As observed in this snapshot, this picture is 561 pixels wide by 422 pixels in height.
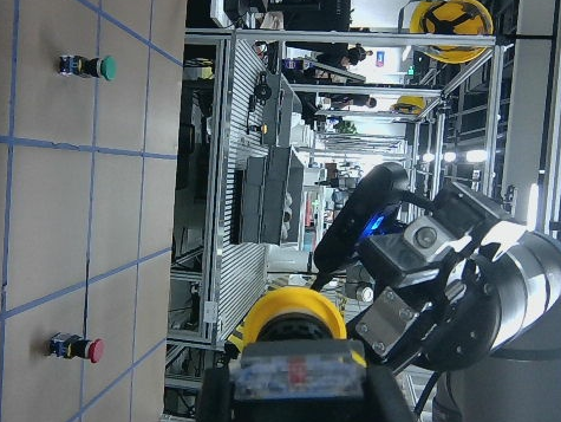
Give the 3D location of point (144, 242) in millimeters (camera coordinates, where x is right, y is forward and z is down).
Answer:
(-303, 1222, 71)

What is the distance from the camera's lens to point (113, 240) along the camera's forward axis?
1.058m

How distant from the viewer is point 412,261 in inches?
10.03

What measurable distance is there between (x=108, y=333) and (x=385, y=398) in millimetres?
1013

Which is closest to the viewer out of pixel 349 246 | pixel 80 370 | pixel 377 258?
pixel 377 258

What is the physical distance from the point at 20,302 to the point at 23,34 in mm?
368

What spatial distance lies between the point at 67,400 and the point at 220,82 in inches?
48.15

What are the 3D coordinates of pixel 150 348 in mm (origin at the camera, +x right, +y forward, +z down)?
(-307, 1303, 324)

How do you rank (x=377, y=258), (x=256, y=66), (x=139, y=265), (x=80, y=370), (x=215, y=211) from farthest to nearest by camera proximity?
(x=256, y=66), (x=215, y=211), (x=139, y=265), (x=80, y=370), (x=377, y=258)

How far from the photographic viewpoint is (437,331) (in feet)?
0.976

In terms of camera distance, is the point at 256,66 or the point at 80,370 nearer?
the point at 80,370

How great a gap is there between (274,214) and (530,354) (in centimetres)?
179.1

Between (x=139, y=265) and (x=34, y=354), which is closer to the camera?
(x=34, y=354)

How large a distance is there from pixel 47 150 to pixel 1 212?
5.42 inches

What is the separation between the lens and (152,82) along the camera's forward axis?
1.183m

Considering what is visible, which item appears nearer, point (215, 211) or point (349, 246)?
point (349, 246)

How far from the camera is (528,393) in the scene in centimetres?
40.5

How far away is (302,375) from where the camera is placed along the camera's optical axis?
0.498 feet

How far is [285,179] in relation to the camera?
218.8 cm

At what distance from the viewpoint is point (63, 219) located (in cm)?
86.9

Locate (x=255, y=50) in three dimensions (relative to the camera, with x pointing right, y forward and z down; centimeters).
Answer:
(-9.9, 217.6, -63.8)

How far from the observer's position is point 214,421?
0.132m

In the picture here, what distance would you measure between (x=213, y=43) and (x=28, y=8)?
1196mm
